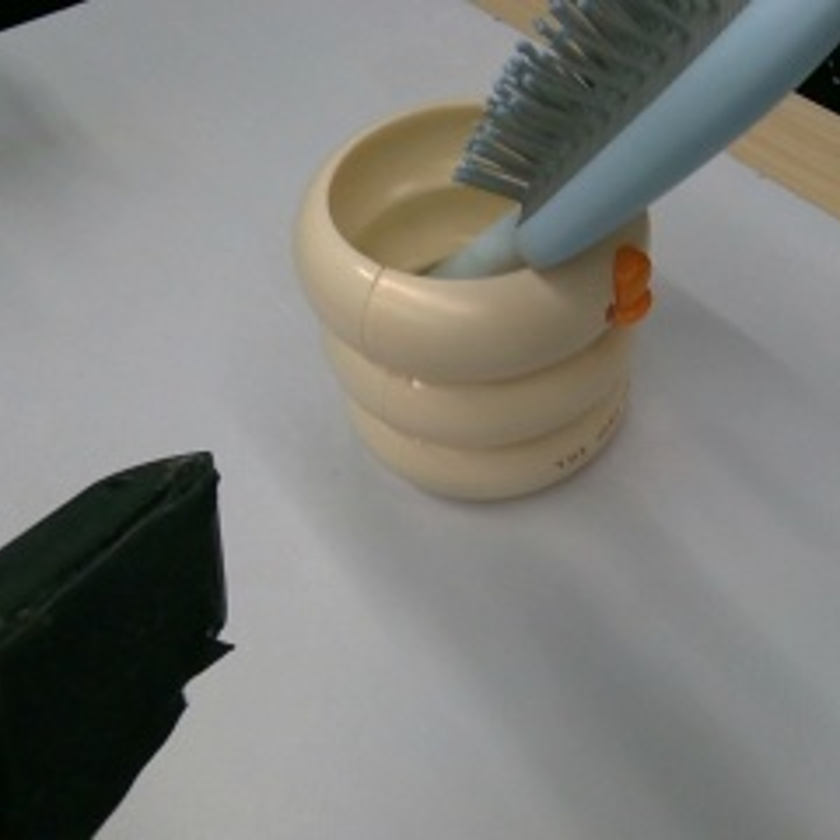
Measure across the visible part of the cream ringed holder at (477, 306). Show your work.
Real size ~ 11.9 cm
Opposite edges: (304, 198), (621, 412)
Size in the image = sqrt((621 - 304)**2 + (412 - 198)**2) = 382 px
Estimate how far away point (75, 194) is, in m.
0.37
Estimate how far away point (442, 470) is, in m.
0.24
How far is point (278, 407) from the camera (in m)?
0.29
